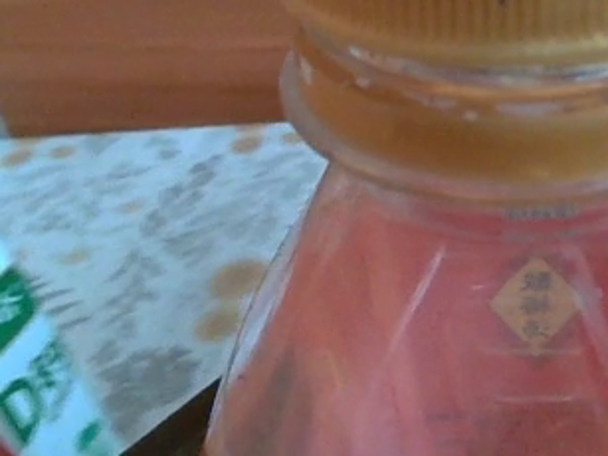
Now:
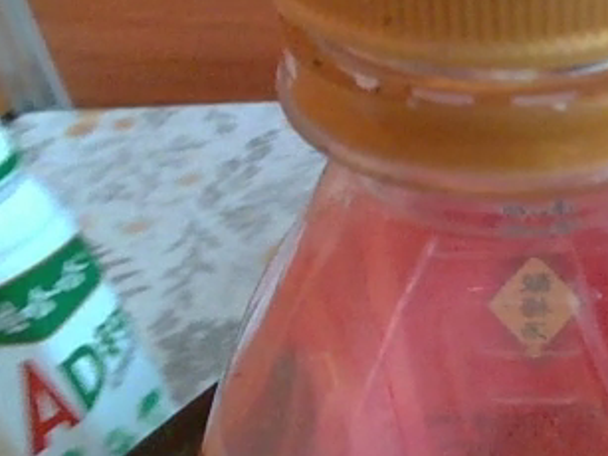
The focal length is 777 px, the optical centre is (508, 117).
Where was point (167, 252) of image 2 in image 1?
[108, 282]
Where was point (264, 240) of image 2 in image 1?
[208, 266]
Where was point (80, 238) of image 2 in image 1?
[15, 270]
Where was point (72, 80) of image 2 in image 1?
[7, 108]
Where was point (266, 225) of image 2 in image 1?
[210, 250]
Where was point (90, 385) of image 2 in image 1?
[25, 420]
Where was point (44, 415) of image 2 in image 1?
out of view
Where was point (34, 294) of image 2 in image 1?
out of view
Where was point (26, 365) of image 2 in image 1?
out of view
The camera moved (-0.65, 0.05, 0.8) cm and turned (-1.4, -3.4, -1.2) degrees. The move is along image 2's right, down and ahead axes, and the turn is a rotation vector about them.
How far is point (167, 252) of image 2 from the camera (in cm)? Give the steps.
Same point in image 1: (108, 282)
Lens distortion: small
With the camera's turn undone = (108, 282) rotated by (1.4, 3.4, 1.2) degrees = (163, 250)
Parallax in x = 163 - 167 = -4 px, too small to triangulate
Estimated depth ≈ 52.2 cm
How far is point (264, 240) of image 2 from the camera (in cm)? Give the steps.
Same point in image 1: (208, 266)
Lens distortion: small
With the camera's turn undone = (208, 266) rotated by (1.4, 3.4, 1.2) degrees = (258, 238)
Parallax in x = 258 - 264 = -6 px, too small to triangulate
Estimated depth ≈ 52.4 cm
